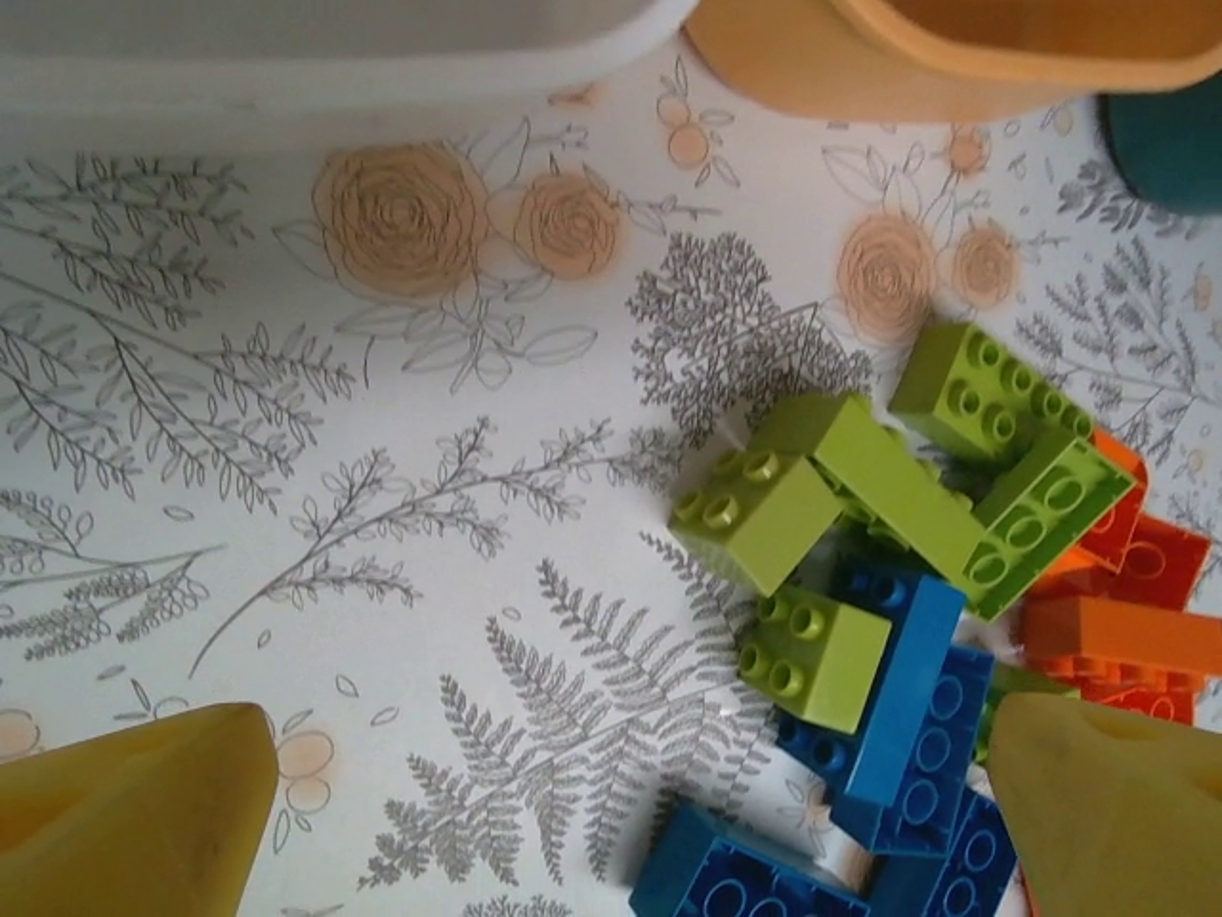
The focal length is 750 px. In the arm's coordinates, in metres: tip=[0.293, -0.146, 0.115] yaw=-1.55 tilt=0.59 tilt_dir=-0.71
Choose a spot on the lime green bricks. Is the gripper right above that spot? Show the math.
Lime green bricks: at (867, 488)
Where the gripper would land: (464, 589)
Error right in the picture ~ 0.099 m
Error up in the picture ~ 0.023 m
Picture right, in the arm's axes = (cos(yaw), sin(yaw)) = (cos(-1.55), sin(-1.55)) = (0.021, -1.000)
Picture up, in the arm's axes = (-sin(yaw), cos(yaw)) = (1.000, 0.021)
Move = error right * picture right + error up * picture up = 0.099 * (0.021, -1.000) + 0.023 * (1.000, 0.021) = (0.025, -0.099) m
New position = tip + move = (0.293, -0.146) + (0.025, -0.099) = (0.318, -0.245) m
Length of the move = sqrt(0.025**2 + (-0.099)**2) = 0.102 m
Lined up (within 0.02 m)? 0.102 >= 0.02, so no
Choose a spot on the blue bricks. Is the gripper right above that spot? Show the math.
Blue bricks: at (917, 705)
Where the gripper would land: (464, 589)
Error right in the picture ~ 0.118 m
Error up in the picture ~ -0.038 m
Picture right, in the arm's axes = (cos(yaw), sin(yaw)) = (cos(-1.55), sin(-1.55)) = (0.021, -1.000)
Picture up, in the arm's axes = (-sin(yaw), cos(yaw)) = (1.000, 0.021)
Move = error right * picture right + error up * picture up = 0.118 * (0.021, -1.000) + (-0.038) * (1.000, 0.021) = (-0.036, -0.119) m
New position = tip + move = (0.293, -0.146) + (-0.036, -0.119) = (0.257, -0.265) m
Length of the move = sqrt((-0.036)**2 + (-0.119)**2) = 0.124 m
Lined up (within 0.02 m)? 0.124 >= 0.02, so no
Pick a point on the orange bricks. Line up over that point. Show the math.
Orange bricks: at (1127, 612)
Where the gripper would land: (464, 589)
Error right in the picture ~ 0.203 m
Error up in the picture ~ -0.021 m
Picture right, in the arm's axes = (cos(yaw), sin(yaw)) = (cos(-1.55), sin(-1.55)) = (0.021, -1.000)
Picture up, in the arm's axes = (-sin(yaw), cos(yaw)) = (1.000, 0.021)
Move = error right * picture right + error up * picture up = 0.203 * (0.021, -1.000) + (-0.021) * (1.000, 0.021) = (-0.017, -0.203) m
New position = tip + move = (0.293, -0.146) + (-0.017, -0.203) = (0.276, -0.349) m
Length of the move = sqrt((-0.017)**2 + (-0.203)**2) = 0.204 m
Lined up already (within 0.02 m)? 0.204 >= 0.02, so no
